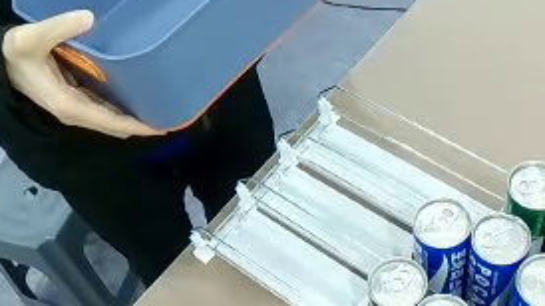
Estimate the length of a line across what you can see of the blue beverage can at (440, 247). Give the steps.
Actual size ≈ 4.5 cm
Opposite edges: (416, 247), (468, 247)
Size in the image = 468 - 416 = 52 px
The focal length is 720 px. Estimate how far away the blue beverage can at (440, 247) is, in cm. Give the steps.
Distance = focal length × actual size / size in the image = 720 × 4.5 / 52 = 62.3 cm
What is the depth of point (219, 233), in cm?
80.2
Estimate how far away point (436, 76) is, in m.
0.861
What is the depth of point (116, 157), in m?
0.877
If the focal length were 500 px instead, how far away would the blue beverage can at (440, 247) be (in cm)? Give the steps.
Distance = focal length × actual size / size in the image = 500 × 4.5 / 52 = 43.3 cm
